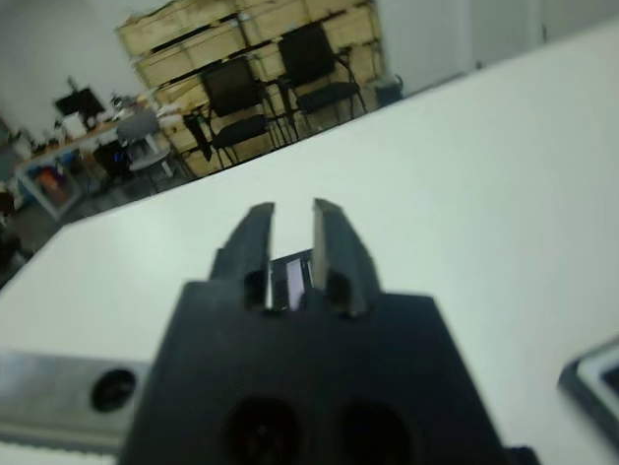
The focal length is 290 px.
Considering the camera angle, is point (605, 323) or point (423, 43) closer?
point (605, 323)

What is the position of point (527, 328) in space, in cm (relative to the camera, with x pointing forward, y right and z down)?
(20.7, 15.1, 6.7)

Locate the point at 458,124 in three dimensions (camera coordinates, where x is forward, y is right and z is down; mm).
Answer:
(436, 216, -157)

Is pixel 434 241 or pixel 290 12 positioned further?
pixel 290 12

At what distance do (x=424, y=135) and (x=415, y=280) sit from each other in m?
0.272

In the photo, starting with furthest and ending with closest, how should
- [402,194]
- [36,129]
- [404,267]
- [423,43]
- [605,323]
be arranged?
[36,129], [423,43], [402,194], [404,267], [605,323]

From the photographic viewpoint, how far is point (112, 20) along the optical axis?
9.544ft

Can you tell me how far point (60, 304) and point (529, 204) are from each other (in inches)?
25.52

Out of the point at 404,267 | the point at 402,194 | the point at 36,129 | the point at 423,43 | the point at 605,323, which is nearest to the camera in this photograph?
the point at 605,323

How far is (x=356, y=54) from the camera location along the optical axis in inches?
115.05

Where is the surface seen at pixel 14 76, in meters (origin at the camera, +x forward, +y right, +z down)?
(3.176, -3.554, -1.888)

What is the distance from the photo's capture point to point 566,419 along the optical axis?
165 mm

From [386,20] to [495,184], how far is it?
2889 mm

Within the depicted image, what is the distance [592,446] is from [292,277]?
212 millimetres

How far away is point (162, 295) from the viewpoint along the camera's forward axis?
37.2cm

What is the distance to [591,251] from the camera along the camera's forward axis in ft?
0.761

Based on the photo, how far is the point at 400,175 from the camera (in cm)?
39.2

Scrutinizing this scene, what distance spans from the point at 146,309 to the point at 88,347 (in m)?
0.080

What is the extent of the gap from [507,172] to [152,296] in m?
0.455

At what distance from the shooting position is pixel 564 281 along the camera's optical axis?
0.223 m

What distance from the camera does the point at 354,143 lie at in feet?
1.676

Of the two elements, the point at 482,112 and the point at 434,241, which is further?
the point at 482,112

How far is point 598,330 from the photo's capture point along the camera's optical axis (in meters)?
0.191
